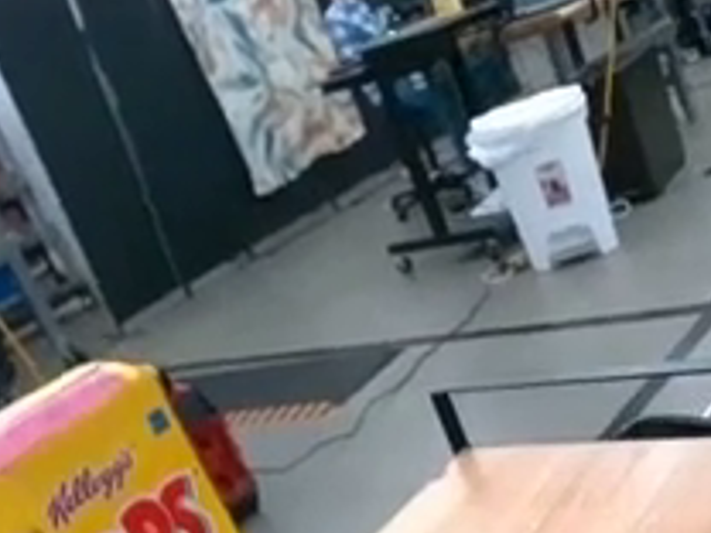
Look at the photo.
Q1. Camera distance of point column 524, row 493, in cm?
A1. about 43.5 cm

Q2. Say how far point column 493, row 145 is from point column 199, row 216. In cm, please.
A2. about 203.5 cm

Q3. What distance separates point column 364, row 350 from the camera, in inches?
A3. about 159.9 in

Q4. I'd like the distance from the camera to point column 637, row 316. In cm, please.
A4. about 336.5 cm

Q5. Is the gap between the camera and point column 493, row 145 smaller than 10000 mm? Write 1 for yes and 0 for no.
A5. 1

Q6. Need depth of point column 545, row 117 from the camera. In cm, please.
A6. about 401.8 cm

